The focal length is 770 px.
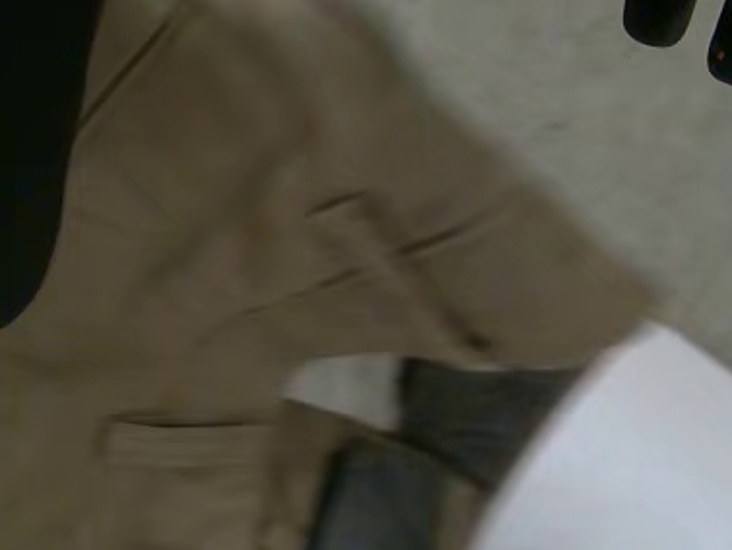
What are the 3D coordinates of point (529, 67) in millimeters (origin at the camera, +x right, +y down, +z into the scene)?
(160, -204, 736)

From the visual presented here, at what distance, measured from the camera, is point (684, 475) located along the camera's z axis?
0.432 meters

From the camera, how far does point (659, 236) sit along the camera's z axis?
25.53 inches

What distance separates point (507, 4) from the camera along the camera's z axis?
751mm

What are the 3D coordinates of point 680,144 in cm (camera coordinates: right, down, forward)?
(26.7, -11.0, 62.8)

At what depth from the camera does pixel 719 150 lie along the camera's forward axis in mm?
605

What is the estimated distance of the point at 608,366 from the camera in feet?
1.723

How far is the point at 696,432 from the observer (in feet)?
1.593

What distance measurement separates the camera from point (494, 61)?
2.520 feet

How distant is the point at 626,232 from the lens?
2.205 feet

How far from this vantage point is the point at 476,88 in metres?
0.787
